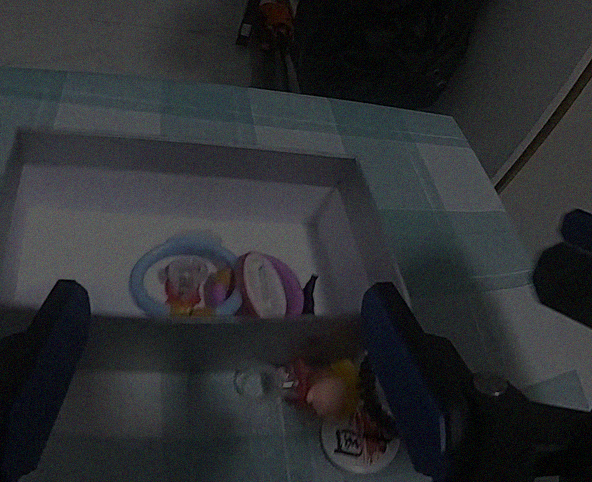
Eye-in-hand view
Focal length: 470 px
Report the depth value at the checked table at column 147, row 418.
20.1 cm
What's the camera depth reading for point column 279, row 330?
19.3 cm
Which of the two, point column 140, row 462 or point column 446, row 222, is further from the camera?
Point column 446, row 222
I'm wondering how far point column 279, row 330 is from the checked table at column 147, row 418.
7.6 cm
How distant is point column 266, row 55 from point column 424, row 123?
81.3 cm
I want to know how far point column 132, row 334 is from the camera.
17.3 cm
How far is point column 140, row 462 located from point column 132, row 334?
6.6 cm
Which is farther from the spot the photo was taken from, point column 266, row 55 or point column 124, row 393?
Point column 266, row 55
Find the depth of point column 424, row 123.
42.1 cm
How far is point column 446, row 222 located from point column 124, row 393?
25.6 cm
